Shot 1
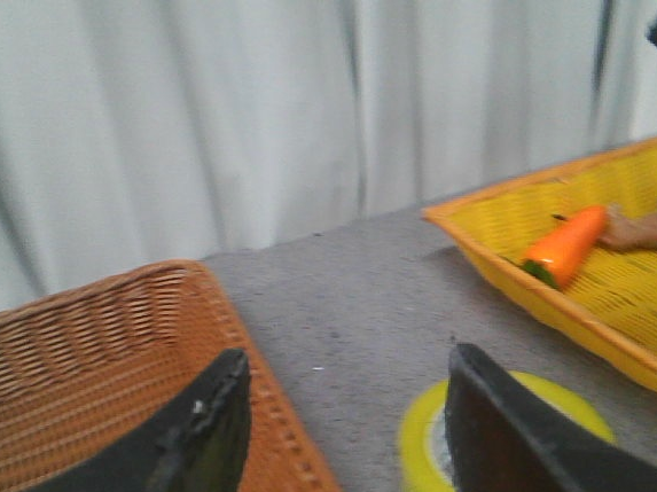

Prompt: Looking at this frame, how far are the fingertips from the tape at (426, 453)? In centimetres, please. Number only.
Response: 20.3

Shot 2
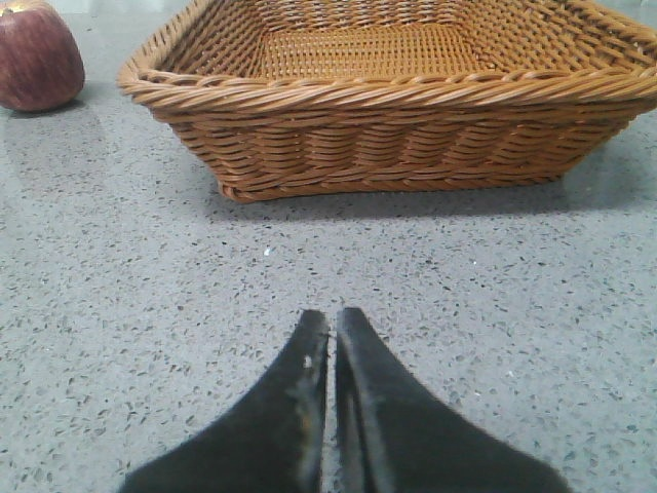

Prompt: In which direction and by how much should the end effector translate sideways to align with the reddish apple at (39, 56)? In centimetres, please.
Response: 18.0 to the left

